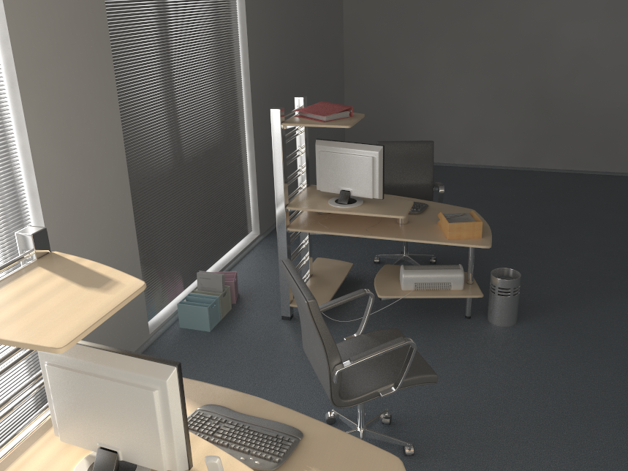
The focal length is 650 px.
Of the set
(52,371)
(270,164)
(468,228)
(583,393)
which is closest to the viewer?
(52,371)

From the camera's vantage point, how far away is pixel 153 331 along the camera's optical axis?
4625 mm

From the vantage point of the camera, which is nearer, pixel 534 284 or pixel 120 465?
pixel 120 465

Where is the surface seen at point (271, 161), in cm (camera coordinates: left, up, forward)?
(42, 73, 647)

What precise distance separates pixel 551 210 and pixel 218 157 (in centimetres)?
363

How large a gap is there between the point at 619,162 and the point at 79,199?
22.0 feet

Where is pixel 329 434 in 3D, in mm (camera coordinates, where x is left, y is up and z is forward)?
(-58, -752, 2463)

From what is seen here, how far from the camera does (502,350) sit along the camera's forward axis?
14.2ft

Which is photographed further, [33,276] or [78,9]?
[78,9]

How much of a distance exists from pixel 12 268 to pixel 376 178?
229 cm

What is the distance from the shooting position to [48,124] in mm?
3434

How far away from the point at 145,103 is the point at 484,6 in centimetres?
507

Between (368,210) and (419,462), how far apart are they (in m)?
1.67

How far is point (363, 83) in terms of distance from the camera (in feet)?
28.3

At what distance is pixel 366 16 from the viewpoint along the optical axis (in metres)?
8.30

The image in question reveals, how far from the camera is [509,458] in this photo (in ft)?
11.1

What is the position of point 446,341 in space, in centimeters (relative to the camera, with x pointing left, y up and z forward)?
(-91, -73, 447)

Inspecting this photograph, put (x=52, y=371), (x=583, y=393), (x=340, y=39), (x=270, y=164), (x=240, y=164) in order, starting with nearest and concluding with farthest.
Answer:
(x=52, y=371), (x=583, y=393), (x=240, y=164), (x=270, y=164), (x=340, y=39)

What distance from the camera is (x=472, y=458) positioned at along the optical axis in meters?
3.38

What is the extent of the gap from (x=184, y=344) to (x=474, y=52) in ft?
18.0

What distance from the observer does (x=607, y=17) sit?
7.45 meters

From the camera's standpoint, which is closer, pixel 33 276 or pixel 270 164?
pixel 33 276

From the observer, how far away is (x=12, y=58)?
10.4 ft
